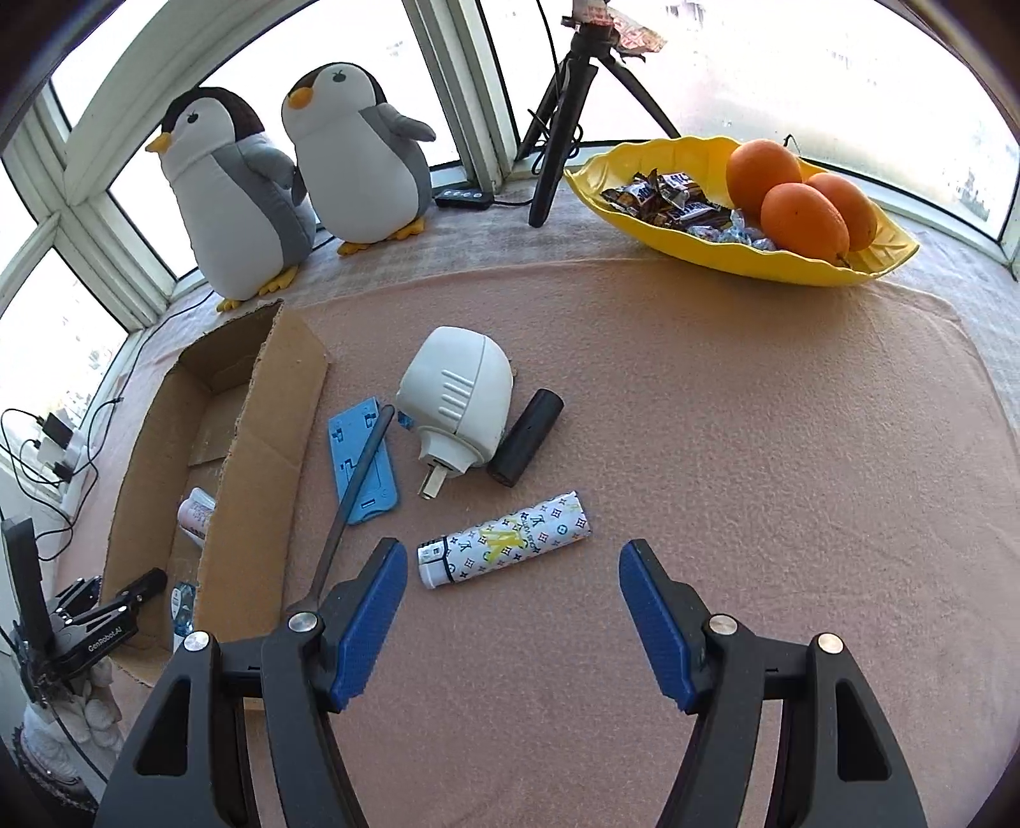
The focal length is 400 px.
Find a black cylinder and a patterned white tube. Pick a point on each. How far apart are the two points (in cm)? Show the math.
Black cylinder: pixel (524, 437), depth ~ 19.3 cm
Patterned white tube: pixel (505, 539), depth ~ 17.4 cm
Gap in the image plane ~ 4.7 cm
Depth gap = 19.3 - 17.4 = 1.9 cm
Total distance = sqrt(gap in the image plane**2 + depth gap**2) = sqrt(4.7**2 + 1.9**2) = 5.1 cm
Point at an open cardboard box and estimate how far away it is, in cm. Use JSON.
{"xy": [254, 440], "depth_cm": 18.4}
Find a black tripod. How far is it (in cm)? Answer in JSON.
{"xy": [566, 109], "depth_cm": 22.7}
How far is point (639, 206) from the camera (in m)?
0.247
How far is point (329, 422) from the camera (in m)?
0.238
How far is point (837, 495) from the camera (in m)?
0.152
